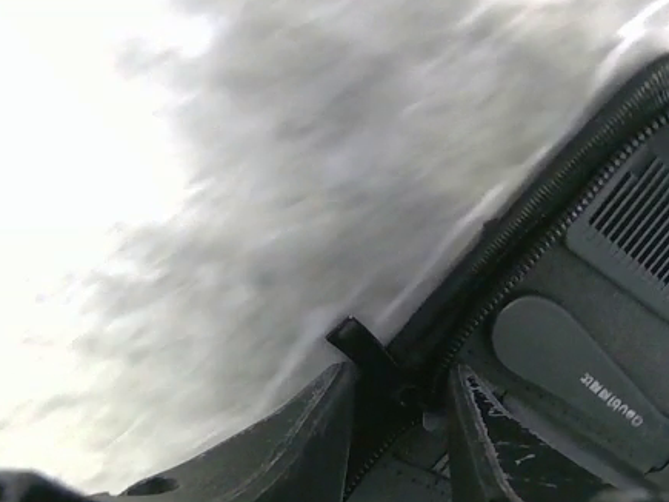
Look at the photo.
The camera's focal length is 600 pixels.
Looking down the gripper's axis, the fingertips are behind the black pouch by 25 millimetres.
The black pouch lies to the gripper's right.
